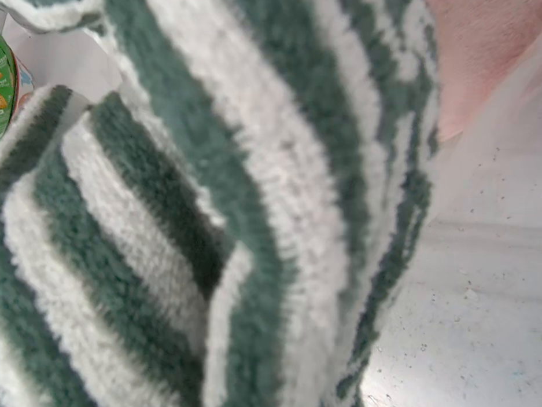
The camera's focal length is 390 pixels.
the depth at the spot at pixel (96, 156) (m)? Close to 0.066 m.
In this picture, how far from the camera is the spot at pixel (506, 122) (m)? It's 0.299 m away.
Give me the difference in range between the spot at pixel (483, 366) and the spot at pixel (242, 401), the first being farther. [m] 0.231 m farther.
